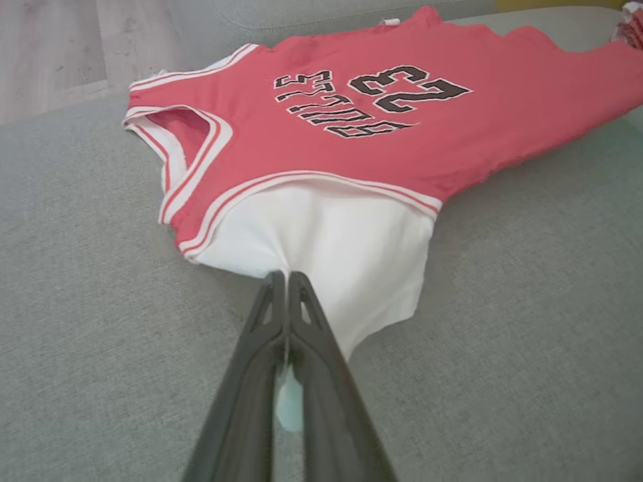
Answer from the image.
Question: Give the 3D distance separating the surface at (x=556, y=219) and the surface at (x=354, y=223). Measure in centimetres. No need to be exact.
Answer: 19 centimetres

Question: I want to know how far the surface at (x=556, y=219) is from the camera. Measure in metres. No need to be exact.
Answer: 0.26 metres

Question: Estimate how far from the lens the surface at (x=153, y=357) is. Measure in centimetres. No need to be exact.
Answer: 18 centimetres

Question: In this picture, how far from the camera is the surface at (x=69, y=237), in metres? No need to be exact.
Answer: 0.21 metres

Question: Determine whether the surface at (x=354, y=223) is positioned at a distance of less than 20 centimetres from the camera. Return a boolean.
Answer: true

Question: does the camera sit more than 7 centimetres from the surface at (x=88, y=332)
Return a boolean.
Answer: true

